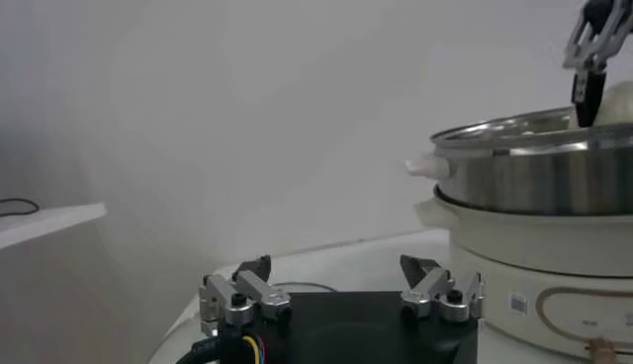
the steamer near x=534, y=168 distance from viewpoint	281 mm.
pixel x=176, y=332 range from camera	490 mm.
nearest pick (pixel x=553, y=202, pixel x=174, y=95)	Pixel x=553, y=202.
lens-to-pixel x=327, y=18 distance	630 mm.
depth reading for pixel x=175, y=286	765 mm.
